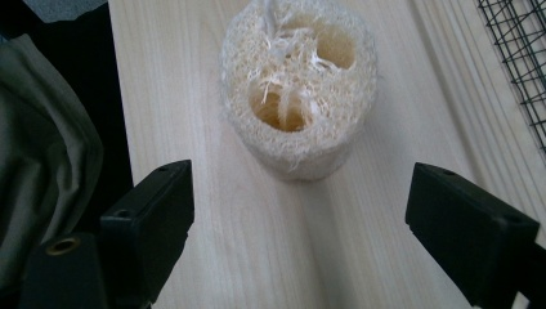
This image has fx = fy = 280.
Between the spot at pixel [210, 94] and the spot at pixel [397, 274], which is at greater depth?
the spot at pixel [210, 94]
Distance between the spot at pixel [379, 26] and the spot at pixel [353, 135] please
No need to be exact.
roughly 12 centimeters
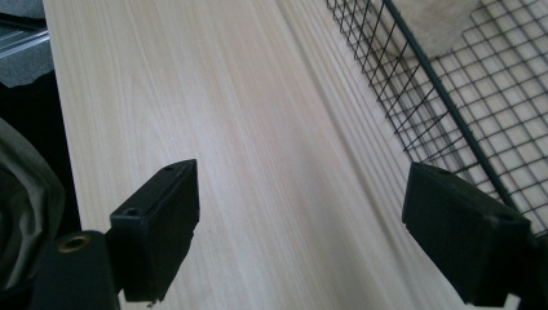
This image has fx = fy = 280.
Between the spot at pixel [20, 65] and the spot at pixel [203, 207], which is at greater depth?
the spot at pixel [20, 65]
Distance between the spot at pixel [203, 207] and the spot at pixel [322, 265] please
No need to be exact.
roughly 9 centimeters
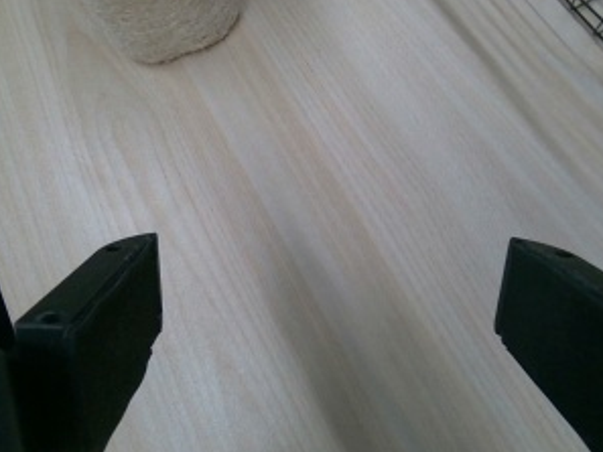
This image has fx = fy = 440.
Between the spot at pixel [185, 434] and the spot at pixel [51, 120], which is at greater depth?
the spot at pixel [51, 120]
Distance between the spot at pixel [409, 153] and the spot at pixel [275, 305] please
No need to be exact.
roughly 7 centimeters
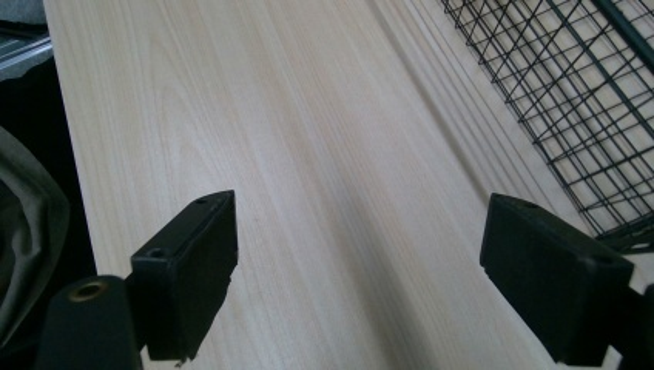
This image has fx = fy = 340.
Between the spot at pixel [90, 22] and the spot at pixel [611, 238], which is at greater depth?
the spot at pixel [90, 22]
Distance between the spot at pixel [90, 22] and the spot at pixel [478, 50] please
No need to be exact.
roughly 26 centimeters
